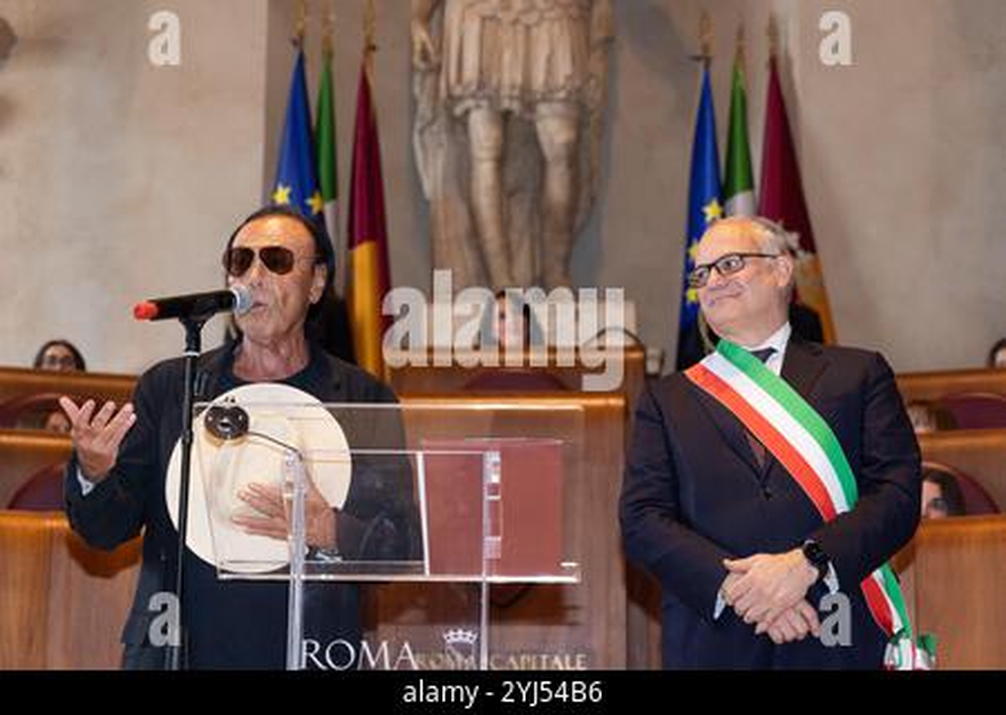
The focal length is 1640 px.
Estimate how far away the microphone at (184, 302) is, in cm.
234.4
